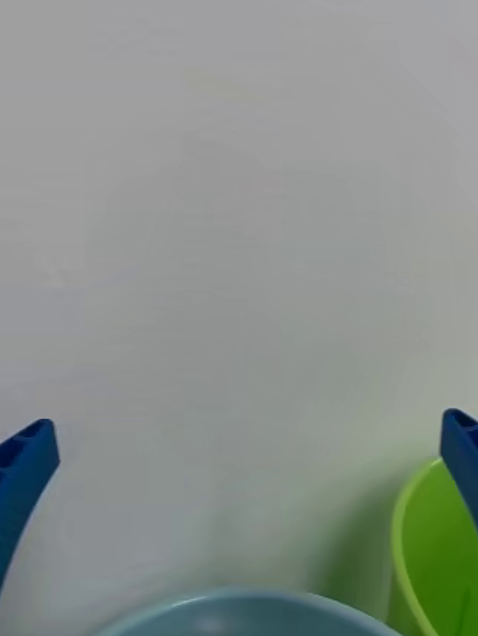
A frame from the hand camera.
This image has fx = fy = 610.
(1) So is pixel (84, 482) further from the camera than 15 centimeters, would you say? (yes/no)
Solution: yes
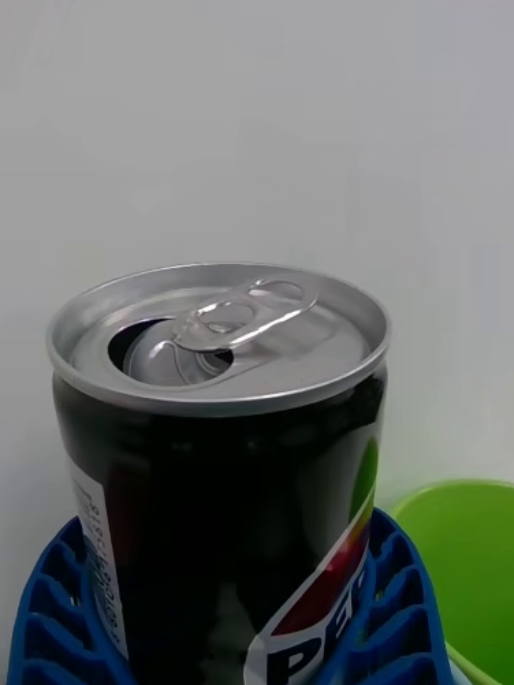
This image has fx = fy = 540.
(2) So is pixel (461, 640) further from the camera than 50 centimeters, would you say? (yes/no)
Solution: no
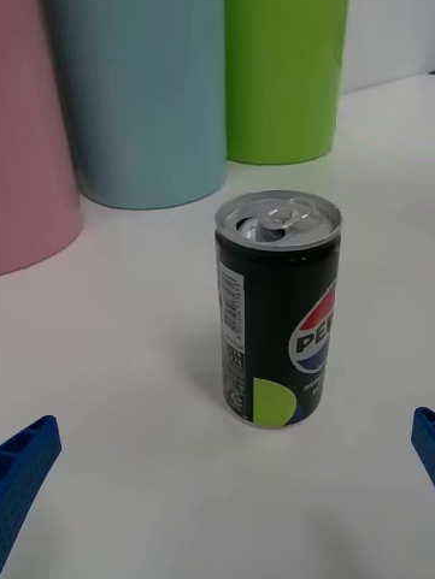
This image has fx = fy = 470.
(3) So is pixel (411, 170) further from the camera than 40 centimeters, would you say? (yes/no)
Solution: yes
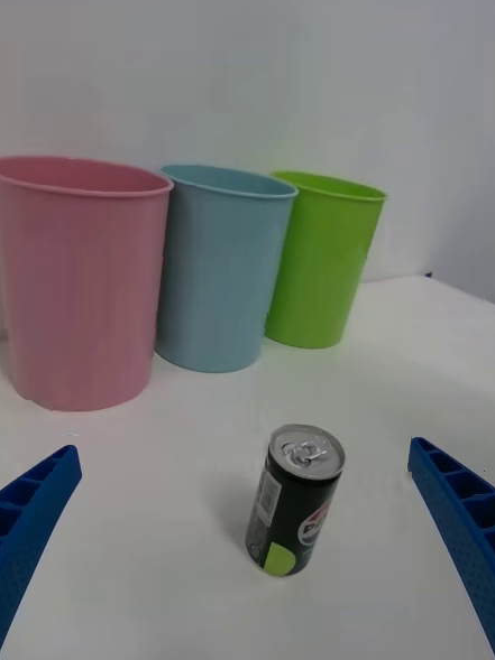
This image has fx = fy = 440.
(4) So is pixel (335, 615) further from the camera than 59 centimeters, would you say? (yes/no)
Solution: no
